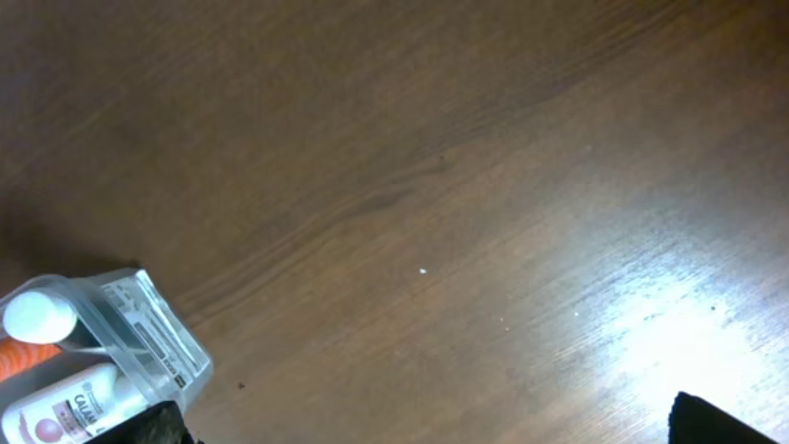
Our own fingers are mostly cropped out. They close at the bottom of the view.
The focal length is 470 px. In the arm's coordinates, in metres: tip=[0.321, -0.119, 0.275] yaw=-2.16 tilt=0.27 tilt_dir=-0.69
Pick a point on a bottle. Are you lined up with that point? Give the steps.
Bottle: pixel (51, 421)
Where the gripper would land: (402, 244)
Error right in the picture ≈ -0.274 m
Error up in the picture ≈ -0.136 m
Picture right, in the arm's axes = (cos(yaw), sin(yaw)) = (cos(-2.16), sin(-2.16)) = (-0.556, -0.831)
Picture up, in the arm's axes = (-sin(yaw), cos(yaw)) = (0.831, -0.556)
Move = error right × picture right + error up × picture up = -0.274 × (-0.556, -0.831) + (-0.136) × (0.831, -0.556) = (0.039, 0.303) m
New position = tip + move = (0.321, -0.119) + (0.039, 0.303) = (0.360, 0.184) m
Length of the move = √(0.039² + 0.303²) = 0.305 m
Lined up (within 0.02 m)? 0.305 ≥ 0.02, so no
